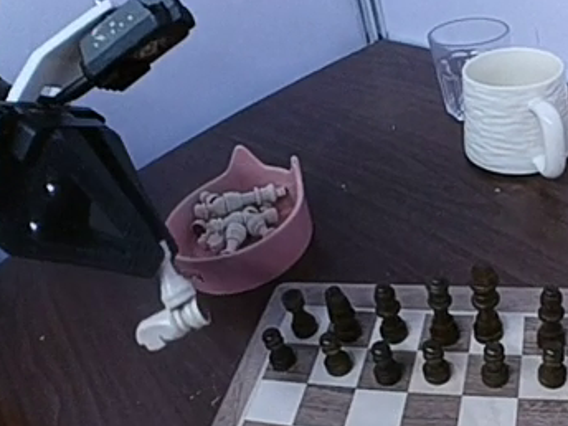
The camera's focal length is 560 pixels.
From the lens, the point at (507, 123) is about 43.1 cm away.
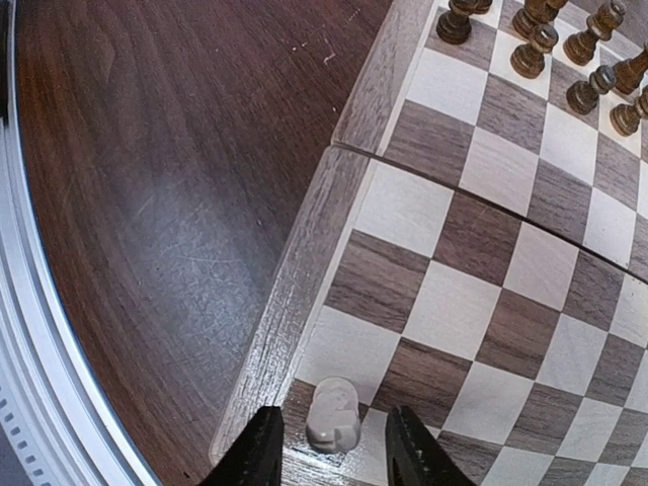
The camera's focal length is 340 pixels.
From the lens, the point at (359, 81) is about 13.1 cm away.
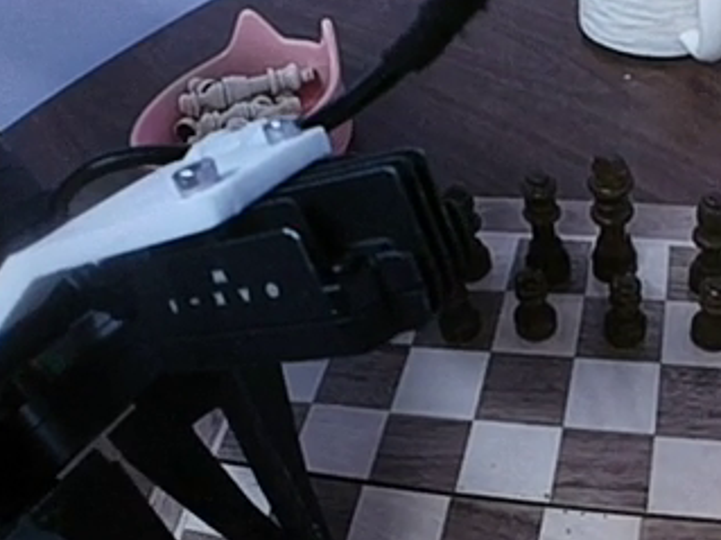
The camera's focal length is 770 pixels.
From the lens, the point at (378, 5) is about 56.5 cm away.
